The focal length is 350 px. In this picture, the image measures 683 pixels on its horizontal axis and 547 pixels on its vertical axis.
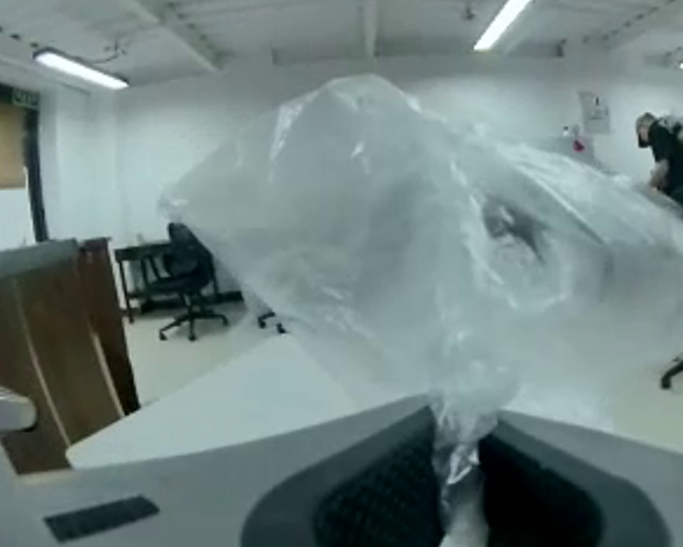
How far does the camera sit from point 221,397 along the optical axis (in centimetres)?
74.8

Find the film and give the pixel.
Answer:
(458, 451)

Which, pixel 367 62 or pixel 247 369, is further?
pixel 367 62

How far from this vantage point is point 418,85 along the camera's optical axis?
11.760 ft

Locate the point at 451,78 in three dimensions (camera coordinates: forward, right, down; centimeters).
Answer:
(351.1, 115.2, -223.3)

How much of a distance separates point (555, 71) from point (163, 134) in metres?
4.752

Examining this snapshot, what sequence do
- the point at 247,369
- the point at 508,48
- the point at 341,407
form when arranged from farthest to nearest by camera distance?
the point at 508,48 → the point at 247,369 → the point at 341,407

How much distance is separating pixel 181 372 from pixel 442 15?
388.5cm

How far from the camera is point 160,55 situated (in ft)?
11.264

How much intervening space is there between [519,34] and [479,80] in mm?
746

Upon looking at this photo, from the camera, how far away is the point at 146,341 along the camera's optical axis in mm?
3405

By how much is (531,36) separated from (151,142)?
467.6 cm

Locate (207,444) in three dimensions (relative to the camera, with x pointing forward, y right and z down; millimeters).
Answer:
(600, -235, 285)

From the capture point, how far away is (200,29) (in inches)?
121.10

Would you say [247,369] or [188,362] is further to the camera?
[188,362]

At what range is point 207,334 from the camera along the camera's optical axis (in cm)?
339.5

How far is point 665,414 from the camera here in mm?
1025

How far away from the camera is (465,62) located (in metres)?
3.447

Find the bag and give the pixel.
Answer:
(416, 250)
